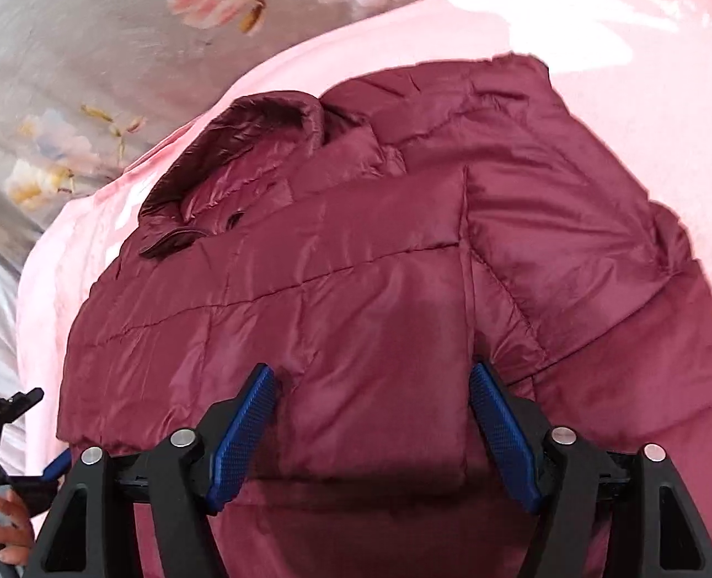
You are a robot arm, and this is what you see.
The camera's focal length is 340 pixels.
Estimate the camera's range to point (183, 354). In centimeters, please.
15.7 cm
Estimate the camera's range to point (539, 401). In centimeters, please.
9.2 cm
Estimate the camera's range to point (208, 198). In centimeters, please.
30.9 cm
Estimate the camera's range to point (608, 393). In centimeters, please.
8.0 cm
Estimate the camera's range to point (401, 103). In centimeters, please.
17.2 cm
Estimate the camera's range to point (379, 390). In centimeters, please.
10.2 cm
